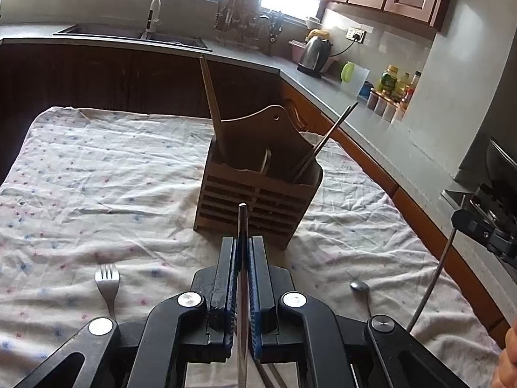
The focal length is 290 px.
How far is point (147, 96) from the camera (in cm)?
130.1
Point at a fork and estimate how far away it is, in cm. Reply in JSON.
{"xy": [107, 283], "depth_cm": 27.7}
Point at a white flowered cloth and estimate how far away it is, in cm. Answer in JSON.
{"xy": [76, 201], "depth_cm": 37.5}
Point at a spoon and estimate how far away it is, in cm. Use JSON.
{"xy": [361, 288], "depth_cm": 37.5}
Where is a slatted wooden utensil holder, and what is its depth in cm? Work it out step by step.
Location: (259, 191)
Opposite edges: (206, 161), (319, 185)
Size in the image = sqrt((319 - 206)^2 + (185 - 161)^2) = 116 px
Physical size: about 14.6 cm
Distance from the camera = focal length * physical size / size in the image = 290 * 14.6 / 116 = 36.5 cm
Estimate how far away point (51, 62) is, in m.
1.063
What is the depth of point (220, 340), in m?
0.066
